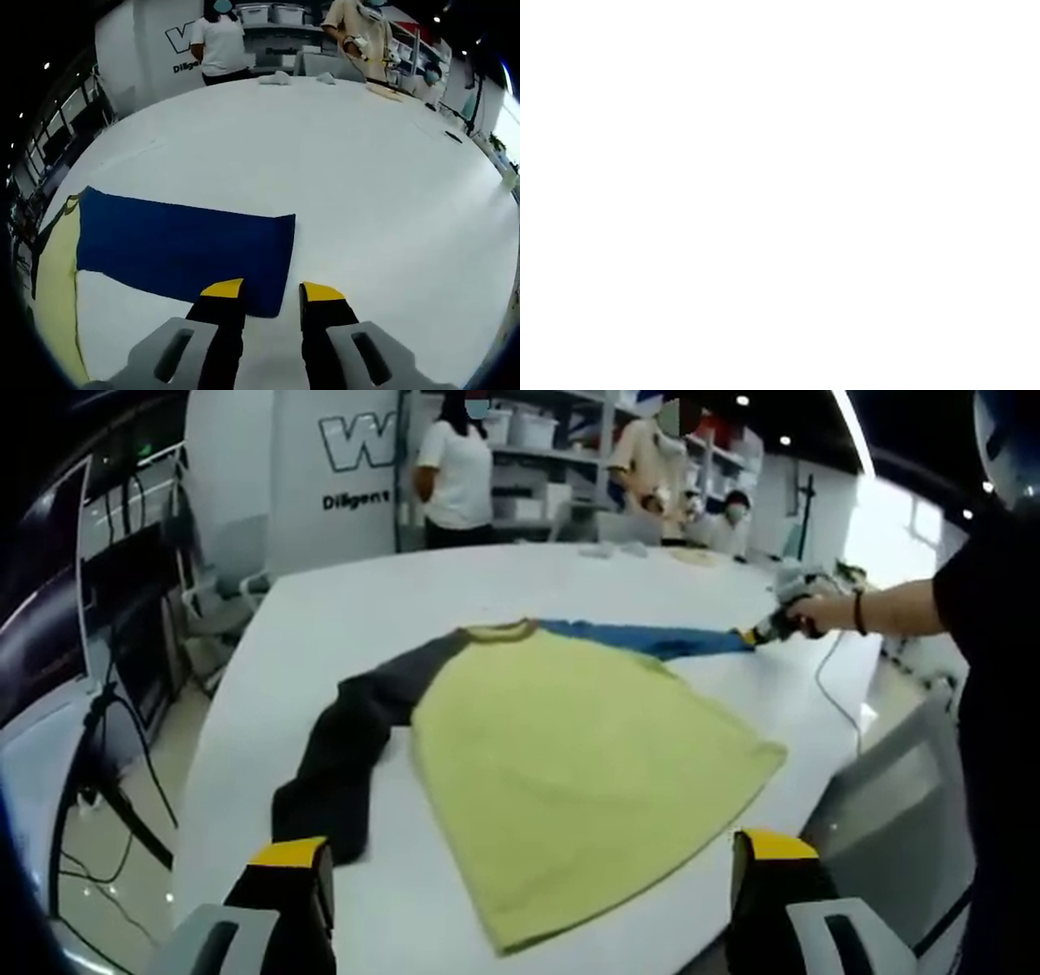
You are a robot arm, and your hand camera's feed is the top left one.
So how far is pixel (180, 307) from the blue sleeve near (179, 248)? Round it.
6 centimetres
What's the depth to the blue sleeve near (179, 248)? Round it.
14 centimetres
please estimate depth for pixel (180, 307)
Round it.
11 centimetres
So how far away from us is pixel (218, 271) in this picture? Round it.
13 centimetres
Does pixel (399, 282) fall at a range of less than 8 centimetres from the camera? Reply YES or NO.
NO
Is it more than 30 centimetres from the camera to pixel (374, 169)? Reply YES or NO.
NO
